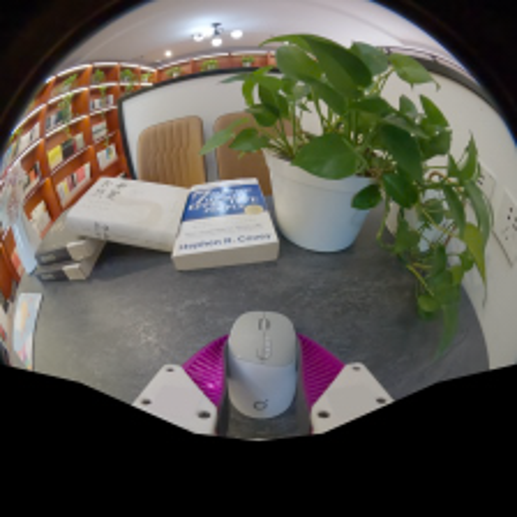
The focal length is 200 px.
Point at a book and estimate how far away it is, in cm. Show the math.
Location: (222, 222)
Opposite edges: (180, 229), (269, 218)
Span in pixels = sqrt((269 - 180)**2 + (229 - 218)**2) = 90 px
Physical span ~ 13.3 cm
Depth = focal length * physical span / span in pixels = 200 * 13.3 / 90 = 29.6 cm
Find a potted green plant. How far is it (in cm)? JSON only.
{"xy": [319, 190], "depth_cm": 20.0}
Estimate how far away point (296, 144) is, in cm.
20.8
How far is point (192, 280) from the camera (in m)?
0.25
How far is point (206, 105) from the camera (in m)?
0.88
